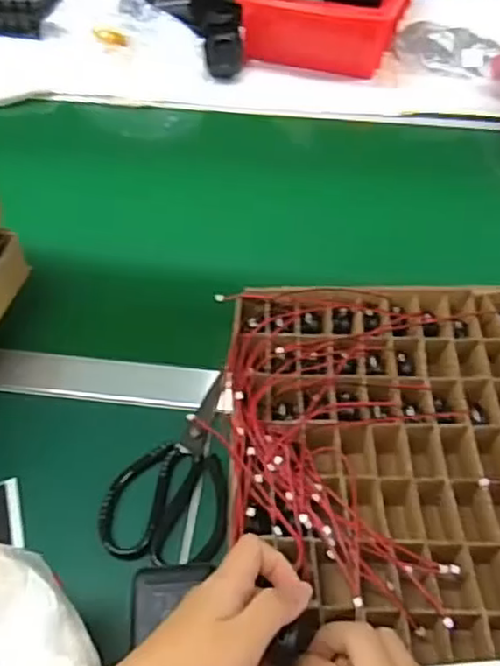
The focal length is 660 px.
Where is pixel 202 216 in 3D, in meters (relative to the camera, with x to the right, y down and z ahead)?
(-0.077, -0.192, 1.075)

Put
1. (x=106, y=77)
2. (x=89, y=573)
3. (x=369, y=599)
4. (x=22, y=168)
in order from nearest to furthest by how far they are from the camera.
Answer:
(x=369, y=599)
(x=89, y=573)
(x=106, y=77)
(x=22, y=168)

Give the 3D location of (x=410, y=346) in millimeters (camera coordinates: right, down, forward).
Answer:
(131, 10, 535)

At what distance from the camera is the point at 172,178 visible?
1.04m

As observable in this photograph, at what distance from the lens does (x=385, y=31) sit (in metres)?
0.84

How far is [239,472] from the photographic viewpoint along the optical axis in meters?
0.45

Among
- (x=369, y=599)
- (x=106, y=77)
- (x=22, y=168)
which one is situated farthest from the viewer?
(x=22, y=168)

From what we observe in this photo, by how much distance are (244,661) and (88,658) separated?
0.08 m

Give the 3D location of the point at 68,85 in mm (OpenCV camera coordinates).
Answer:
(-236, -323, 852)

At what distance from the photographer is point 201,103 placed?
0.85m

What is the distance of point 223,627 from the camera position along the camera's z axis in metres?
0.31

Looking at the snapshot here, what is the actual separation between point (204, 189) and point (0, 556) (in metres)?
0.81

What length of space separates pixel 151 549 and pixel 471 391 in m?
0.27

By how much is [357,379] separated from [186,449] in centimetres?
14.1

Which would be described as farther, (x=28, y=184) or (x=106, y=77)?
(x=28, y=184)

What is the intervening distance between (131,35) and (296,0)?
0.758 ft

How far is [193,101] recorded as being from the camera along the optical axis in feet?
2.77

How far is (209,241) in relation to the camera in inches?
43.02

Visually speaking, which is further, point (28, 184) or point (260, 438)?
point (28, 184)

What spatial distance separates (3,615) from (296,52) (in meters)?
0.76

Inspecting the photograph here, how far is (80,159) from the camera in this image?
0.99 metres

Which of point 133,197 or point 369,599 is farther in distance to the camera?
point 133,197

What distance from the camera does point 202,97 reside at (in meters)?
0.85
